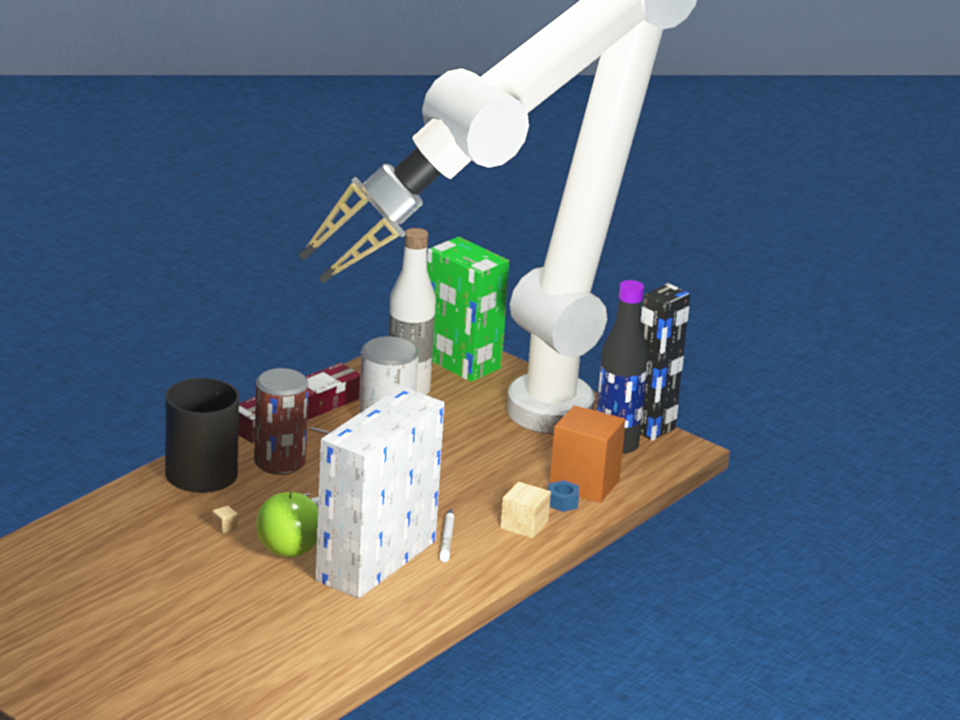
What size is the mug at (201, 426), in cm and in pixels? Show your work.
Actual size ≈ 14.5 cm
Endpoints: (201, 378), (201, 492)
Size in pixels = 492 - 378 = 114 px
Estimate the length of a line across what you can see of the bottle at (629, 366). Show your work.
Actual size ≈ 5.8 cm
Endpoints: (601, 364), (646, 368)
Size in pixels = √((646 - 601)² + (368 - 364)²) = 45 px
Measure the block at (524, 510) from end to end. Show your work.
Actual size ≈ 6.1 cm
Endpoints: (518, 533), (532, 486)
Size in pixels = √((532 - 518)² + (533 - 486)²) = 49 px
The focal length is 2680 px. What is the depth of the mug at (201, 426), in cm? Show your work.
Distance from the camera = focal length × actual size / size in pixels = 2680 × 14.5 / 114 = 340.9 cm
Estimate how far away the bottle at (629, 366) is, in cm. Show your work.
Distance from the camera = focal length × actual size / size in pixels = 2680 × 5.8 / 45 = 345.4 cm
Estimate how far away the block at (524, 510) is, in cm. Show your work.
Distance from the camera = focal length × actual size / size in pixels = 2680 × 6.1 / 49 = 333.6 cm
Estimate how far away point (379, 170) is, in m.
3.18
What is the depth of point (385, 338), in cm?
349.1
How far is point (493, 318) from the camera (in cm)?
361.2
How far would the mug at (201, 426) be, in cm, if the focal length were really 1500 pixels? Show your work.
Distance from the camera = focal length × actual size / size in pixels = 1500 × 14.5 / 114 = 190.8 cm
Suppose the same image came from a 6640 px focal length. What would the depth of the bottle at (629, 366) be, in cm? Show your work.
Distance from the camera = focal length × actual size / size in pixels = 6640 × 5.8 / 45 = 855.8 cm
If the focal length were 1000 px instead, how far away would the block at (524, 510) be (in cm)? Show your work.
Distance from the camera = focal length × actual size / size in pixels = 1000 × 6.1 / 49 = 124.5 cm
